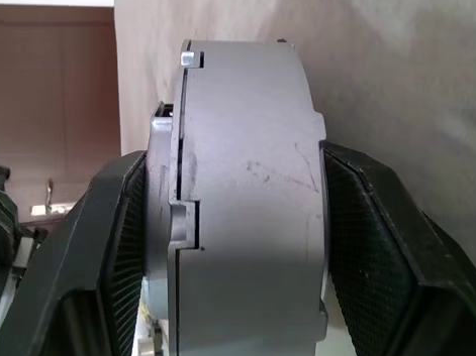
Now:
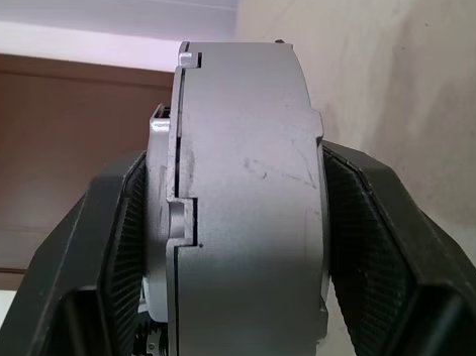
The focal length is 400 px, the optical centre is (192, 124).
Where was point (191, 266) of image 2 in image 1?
moved
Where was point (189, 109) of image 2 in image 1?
moved
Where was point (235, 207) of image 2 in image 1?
moved
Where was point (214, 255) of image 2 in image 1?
moved
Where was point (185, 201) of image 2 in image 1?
moved
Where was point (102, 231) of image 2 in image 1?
on the gripper
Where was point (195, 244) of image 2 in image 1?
moved
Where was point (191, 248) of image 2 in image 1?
moved
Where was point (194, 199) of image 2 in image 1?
moved
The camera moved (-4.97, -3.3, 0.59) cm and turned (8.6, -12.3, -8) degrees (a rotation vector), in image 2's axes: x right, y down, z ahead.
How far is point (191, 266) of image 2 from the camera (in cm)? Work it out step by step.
Match in image 1: it moved, so can't triangulate
Depth by eye ~ 7.3 cm
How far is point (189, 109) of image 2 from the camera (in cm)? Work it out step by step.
Match in image 1: it moved, so can't triangulate
Depth by eye ~ 8.7 cm
